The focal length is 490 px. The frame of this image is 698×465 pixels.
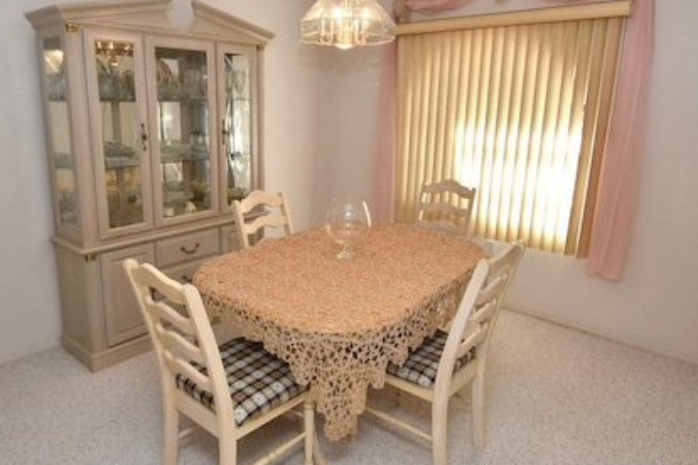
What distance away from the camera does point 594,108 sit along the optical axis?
288 centimetres

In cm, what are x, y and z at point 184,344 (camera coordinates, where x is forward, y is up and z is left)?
(148, -34, 50)

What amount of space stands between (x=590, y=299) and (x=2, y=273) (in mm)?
3391

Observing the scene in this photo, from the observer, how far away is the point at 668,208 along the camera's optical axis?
2.82 meters

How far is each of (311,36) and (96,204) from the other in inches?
52.9

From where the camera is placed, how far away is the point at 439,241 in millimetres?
2347

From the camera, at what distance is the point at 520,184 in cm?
325

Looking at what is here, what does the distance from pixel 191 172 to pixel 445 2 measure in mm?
2018

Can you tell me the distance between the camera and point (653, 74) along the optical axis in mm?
2719

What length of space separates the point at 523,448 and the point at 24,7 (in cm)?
307

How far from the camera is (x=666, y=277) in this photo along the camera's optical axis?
2.92 meters

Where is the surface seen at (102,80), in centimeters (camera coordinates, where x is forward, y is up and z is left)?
(229, 76, 123)

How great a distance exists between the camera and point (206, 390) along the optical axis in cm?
151

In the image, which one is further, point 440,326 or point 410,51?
point 410,51

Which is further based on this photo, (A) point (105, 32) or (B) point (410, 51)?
(B) point (410, 51)

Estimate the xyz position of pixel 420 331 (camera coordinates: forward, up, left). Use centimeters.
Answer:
(178, -34, -24)

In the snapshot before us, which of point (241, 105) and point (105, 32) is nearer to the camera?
point (105, 32)

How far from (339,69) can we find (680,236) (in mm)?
2581

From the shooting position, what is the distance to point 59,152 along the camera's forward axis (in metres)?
2.37

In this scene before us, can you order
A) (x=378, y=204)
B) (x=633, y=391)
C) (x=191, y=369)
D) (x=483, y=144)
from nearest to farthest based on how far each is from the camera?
(x=191, y=369) < (x=633, y=391) < (x=483, y=144) < (x=378, y=204)

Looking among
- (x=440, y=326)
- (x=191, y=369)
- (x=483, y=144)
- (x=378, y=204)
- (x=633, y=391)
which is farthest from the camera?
(x=378, y=204)

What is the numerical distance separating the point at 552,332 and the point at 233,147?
231cm

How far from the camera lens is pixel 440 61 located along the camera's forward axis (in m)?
3.38
